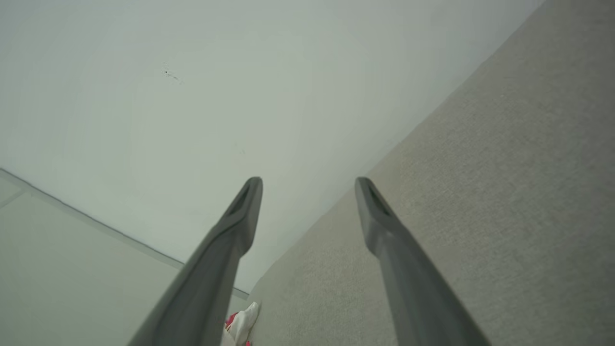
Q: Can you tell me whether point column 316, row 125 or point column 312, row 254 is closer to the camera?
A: Point column 312, row 254.
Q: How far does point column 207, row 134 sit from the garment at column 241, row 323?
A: Around 49.0 centimetres.
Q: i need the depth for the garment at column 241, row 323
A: Around 51.3 centimetres.
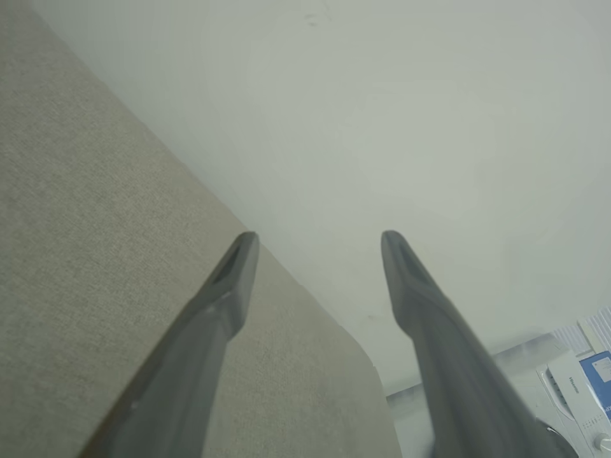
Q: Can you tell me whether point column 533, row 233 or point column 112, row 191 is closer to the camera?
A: Point column 112, row 191.
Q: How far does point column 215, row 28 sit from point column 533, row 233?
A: Around 86.4 centimetres.
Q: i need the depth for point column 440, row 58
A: Around 51.6 centimetres.
